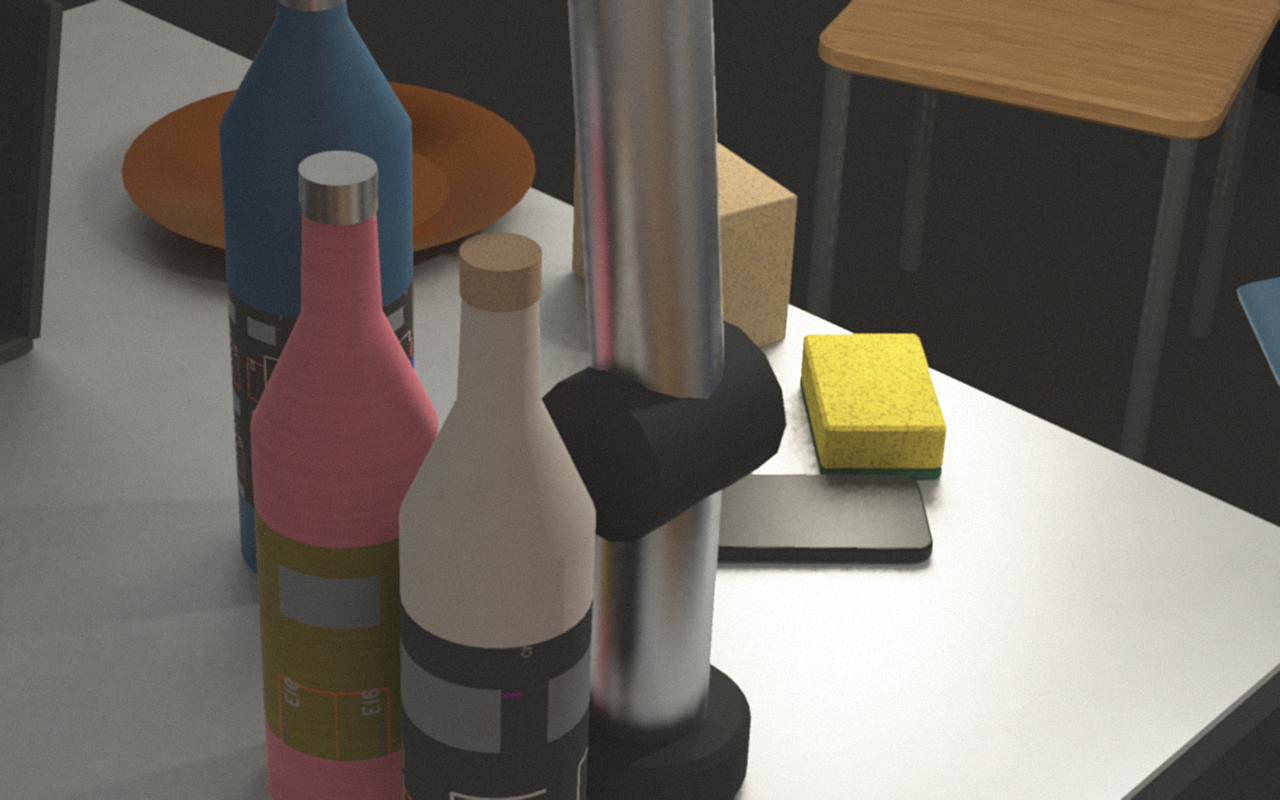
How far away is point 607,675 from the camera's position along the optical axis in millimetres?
1084

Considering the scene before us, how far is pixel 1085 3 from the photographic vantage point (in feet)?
9.29

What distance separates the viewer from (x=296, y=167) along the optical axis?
1.12 m

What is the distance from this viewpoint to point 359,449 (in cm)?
99.3

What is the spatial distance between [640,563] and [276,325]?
0.753ft

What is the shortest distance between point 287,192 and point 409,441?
0.18m

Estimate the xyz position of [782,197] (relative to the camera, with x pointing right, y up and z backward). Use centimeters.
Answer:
(8.0, 11.4, -141.9)

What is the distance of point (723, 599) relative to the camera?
1.25m

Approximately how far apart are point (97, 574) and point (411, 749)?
0.986 ft

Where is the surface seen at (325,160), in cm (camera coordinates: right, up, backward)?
(-12.1, 9.2, -97.1)

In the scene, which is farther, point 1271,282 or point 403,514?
point 403,514

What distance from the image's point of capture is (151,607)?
122.3 centimetres

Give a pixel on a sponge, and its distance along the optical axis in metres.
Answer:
[872, 405], 1.348 metres

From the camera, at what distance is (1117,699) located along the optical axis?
1191 mm

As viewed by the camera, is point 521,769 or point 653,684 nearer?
point 521,769

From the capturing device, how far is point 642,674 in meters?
1.07

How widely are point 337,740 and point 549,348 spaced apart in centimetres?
43.3

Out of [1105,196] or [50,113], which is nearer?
[50,113]
